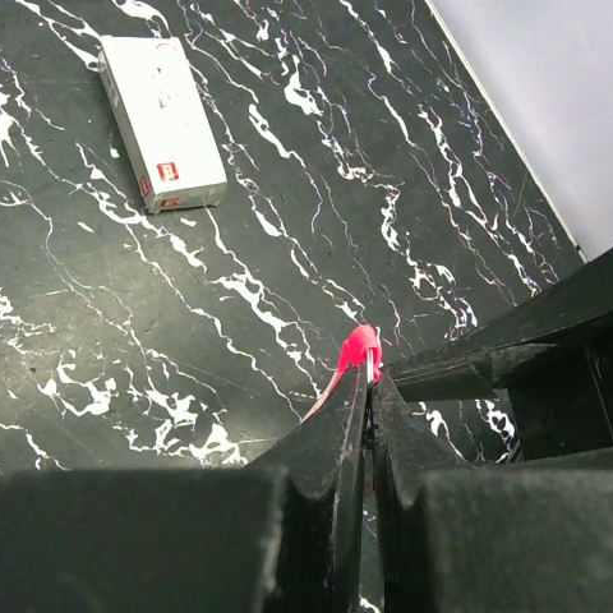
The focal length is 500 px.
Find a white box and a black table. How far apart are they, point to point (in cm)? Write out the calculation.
White box: pixel (162, 123), depth ~ 34.2 cm
Black table: pixel (51, 319), depth ~ 31.6 cm
Offset in the image plane ~ 14.8 cm
Depth offset = 34.2 - 31.6 = 2.6 cm
Distance = sqrt(offset in the image plane**2 + depth offset**2) = sqrt(14.8**2 + 2.6**2) = 15.0 cm
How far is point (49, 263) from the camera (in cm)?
32.0
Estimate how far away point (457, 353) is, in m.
0.183
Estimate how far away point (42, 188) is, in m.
0.325
